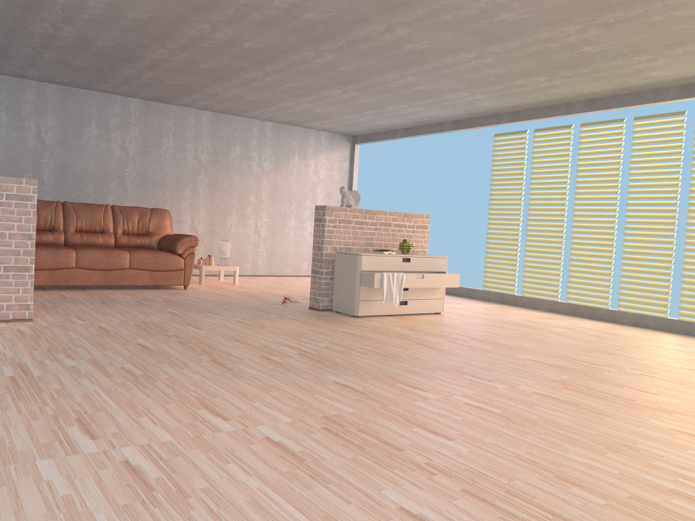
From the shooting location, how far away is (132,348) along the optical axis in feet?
12.4

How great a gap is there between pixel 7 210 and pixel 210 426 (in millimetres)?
2904

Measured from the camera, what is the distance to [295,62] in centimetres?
602

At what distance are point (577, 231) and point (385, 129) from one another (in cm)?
382

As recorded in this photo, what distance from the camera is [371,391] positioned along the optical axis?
3114mm

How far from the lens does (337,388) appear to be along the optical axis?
10.3 feet

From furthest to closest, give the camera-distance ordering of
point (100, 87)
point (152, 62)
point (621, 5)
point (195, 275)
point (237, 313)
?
point (195, 275) → point (100, 87) → point (152, 62) → point (237, 313) → point (621, 5)

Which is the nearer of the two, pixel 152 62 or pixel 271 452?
pixel 271 452

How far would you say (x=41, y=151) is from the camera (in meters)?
7.71

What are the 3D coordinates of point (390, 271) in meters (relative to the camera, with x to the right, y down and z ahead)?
(0.44, 0.11, 6.09)

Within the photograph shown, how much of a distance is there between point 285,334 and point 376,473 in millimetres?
2607

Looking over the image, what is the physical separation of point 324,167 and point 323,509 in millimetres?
8777

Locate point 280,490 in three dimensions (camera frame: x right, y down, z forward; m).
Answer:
(-0.21, 0.72, 1.88)

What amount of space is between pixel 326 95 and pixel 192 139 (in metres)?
2.47

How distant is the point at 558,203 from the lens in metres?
7.17

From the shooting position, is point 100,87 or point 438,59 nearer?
point 438,59

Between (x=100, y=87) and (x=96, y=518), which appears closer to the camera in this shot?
(x=96, y=518)

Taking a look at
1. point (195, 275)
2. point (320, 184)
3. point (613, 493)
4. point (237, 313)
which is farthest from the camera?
point (320, 184)

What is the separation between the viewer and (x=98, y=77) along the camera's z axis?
7.22m

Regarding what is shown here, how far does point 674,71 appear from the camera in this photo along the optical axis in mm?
5554

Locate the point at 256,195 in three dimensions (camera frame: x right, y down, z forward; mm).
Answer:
(-1435, -1027, 9533)

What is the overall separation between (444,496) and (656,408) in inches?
69.6

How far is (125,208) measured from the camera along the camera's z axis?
7490 millimetres
